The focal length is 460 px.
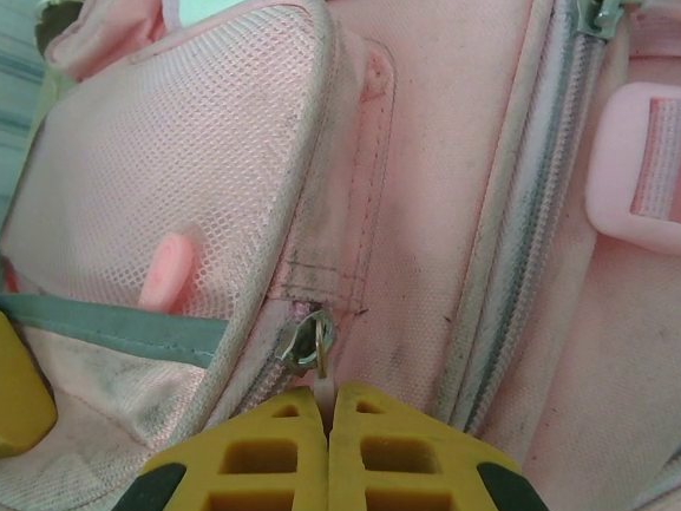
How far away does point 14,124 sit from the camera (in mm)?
582

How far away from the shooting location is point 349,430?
0.07 meters

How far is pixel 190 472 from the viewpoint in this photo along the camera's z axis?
6.2 cm

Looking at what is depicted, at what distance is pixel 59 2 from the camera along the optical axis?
0.46 metres

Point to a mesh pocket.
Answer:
(181, 163)

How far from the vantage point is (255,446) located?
7.3 centimetres

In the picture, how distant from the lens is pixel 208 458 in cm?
6.6

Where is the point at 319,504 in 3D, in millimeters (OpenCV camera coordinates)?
(-3, 30, 56)

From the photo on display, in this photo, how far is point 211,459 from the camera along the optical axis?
0.07m

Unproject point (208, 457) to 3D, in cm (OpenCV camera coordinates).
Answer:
(-1.9, 2.9, 6.6)

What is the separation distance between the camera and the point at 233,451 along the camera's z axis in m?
0.07

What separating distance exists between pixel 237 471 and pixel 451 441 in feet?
0.11
